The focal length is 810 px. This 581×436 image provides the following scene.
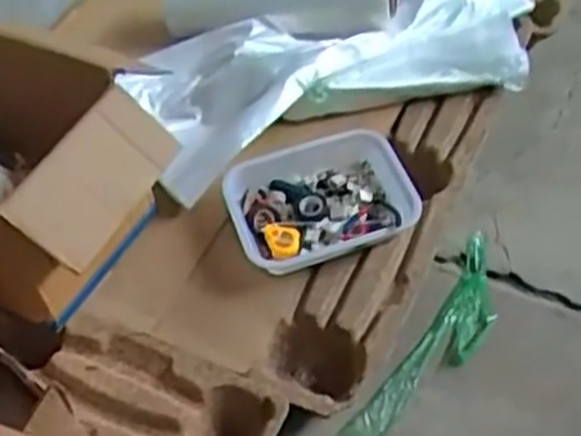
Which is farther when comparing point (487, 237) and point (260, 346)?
point (487, 237)

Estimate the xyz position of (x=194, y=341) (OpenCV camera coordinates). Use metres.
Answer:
(-0.172, 0.221, 1.463)

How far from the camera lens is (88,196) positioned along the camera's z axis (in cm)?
124.3

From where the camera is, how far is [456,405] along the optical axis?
142.6cm

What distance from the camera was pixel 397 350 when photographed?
1.425 m

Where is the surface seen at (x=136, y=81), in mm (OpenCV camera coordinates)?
(-311, -276, 1639)

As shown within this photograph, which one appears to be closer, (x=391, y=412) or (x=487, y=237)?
(x=391, y=412)

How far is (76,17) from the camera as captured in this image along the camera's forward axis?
78.33 inches

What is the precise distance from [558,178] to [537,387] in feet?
1.678

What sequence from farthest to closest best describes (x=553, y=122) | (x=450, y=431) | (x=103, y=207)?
(x=553, y=122) → (x=450, y=431) → (x=103, y=207)

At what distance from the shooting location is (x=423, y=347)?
4.820 feet

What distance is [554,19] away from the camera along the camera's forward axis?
1.910 m

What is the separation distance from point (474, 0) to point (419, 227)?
0.636 metres

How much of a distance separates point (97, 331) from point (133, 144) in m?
0.334

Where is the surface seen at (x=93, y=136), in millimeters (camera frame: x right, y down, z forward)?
(-305, -125, 1254)

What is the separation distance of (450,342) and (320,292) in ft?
0.850

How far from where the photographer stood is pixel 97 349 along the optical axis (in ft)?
4.591

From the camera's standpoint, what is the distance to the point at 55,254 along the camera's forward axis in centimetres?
121.6

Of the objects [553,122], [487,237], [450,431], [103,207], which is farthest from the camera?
[553,122]

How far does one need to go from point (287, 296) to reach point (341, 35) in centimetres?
59.6

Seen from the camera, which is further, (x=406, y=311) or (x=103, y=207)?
(x=406, y=311)

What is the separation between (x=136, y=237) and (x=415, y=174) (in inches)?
21.98

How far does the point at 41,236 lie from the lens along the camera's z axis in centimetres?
120.1
